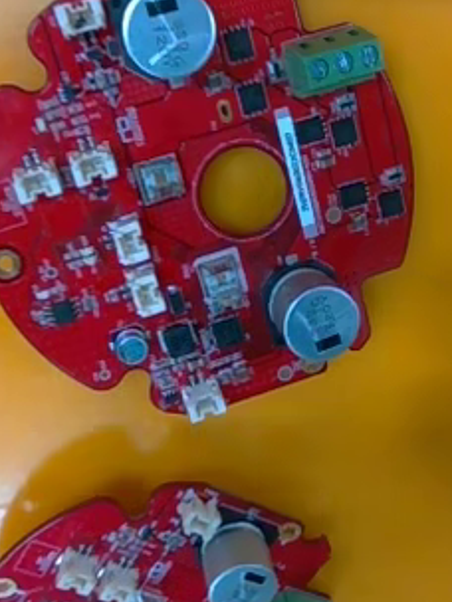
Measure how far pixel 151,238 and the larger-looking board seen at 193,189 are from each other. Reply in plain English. The estimated distance from the larger-looking board seen at 193,189 to pixel 151,238 is 0.5 inches.
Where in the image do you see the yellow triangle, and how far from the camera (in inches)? I don't see the yellow triangle anywhere in the frame.
